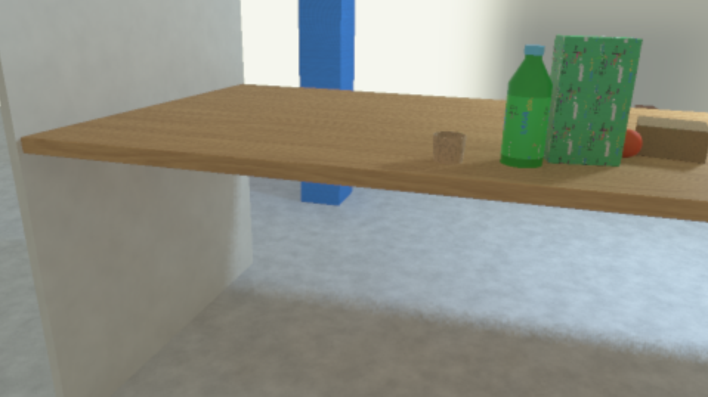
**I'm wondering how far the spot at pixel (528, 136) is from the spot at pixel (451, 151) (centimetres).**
11.9 cm

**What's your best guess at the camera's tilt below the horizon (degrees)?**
19 degrees

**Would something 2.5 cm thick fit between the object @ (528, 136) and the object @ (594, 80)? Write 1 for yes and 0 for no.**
0

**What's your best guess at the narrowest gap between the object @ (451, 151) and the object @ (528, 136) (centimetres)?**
5.9 cm

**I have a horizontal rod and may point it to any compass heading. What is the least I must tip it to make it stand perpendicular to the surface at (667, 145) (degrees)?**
0 degrees

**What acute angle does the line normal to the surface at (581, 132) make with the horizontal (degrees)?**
0 degrees

